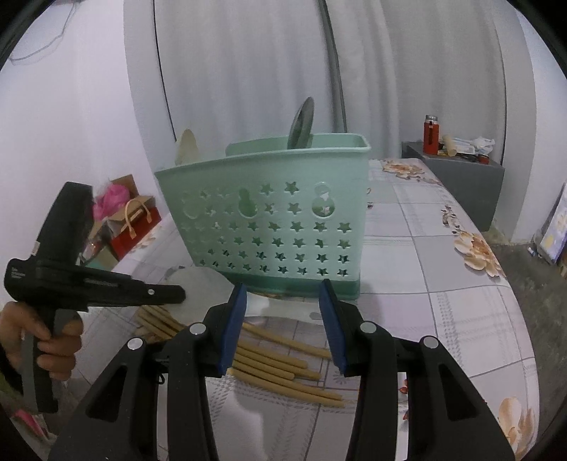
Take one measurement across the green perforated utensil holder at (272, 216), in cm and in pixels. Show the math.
Real size ≈ 15.8 cm
Edges: (255, 291), (263, 139)
Size in pixels = √((263 − 255)² + (291 − 139)²) = 152 px
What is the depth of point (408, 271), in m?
0.214
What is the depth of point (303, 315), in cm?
19.7
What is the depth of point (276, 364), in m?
0.156
